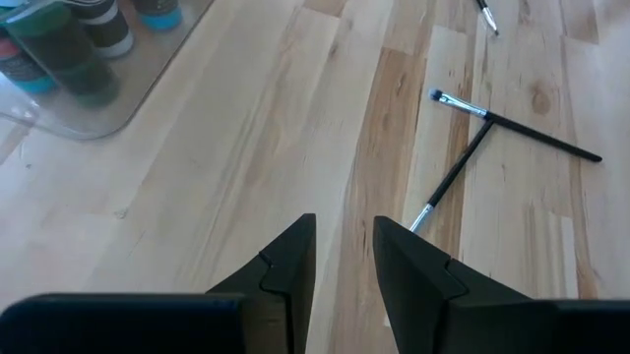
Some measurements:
Compute the x-y correction (gripper frame, no approach) needed to point the gripper at the thin paintbrush at (445,98). [m] Answer: Move 0.099 m right and 0.028 m up to align with the thin paintbrush at (445,98).
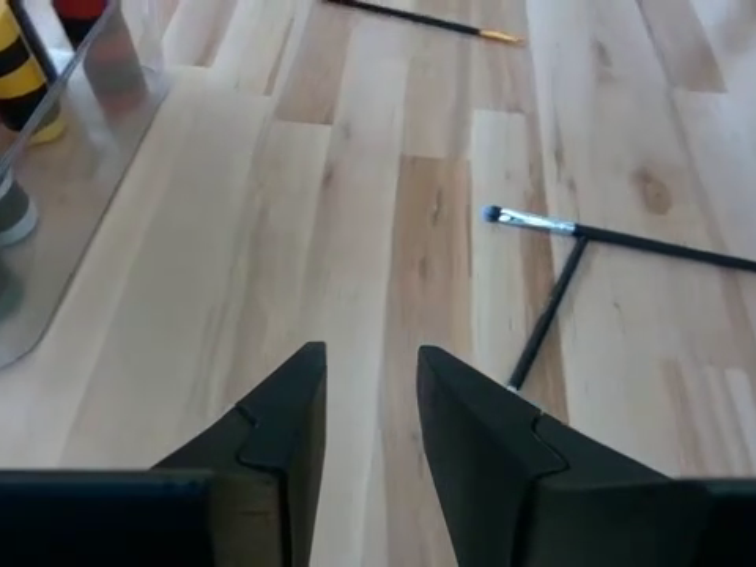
Compute the x-y correction (gripper frame, no approach) needed to point the gripper at the small yellow bottle. [m] Answer: Move 0.185 m left and 0.068 m up to align with the small yellow bottle.
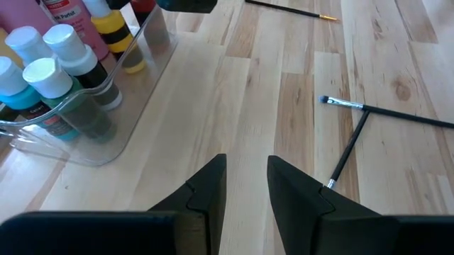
Compute the x-y correction (gripper frame, no approach) needed to point the gripper at the small yellow bottle at (108,20). [m] Answer: Move 0.145 m left and 0.083 m up to align with the small yellow bottle at (108,20).
